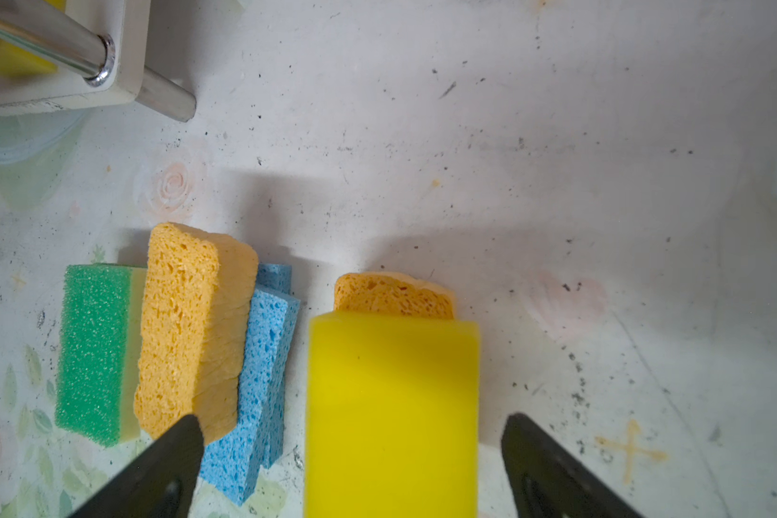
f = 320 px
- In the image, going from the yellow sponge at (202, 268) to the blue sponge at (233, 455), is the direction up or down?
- Down
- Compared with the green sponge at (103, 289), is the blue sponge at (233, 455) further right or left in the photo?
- Right
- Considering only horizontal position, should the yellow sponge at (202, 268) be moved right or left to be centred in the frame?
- Right
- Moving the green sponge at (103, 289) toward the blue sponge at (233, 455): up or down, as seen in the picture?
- Down
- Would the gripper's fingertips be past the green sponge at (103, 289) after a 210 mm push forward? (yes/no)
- Yes
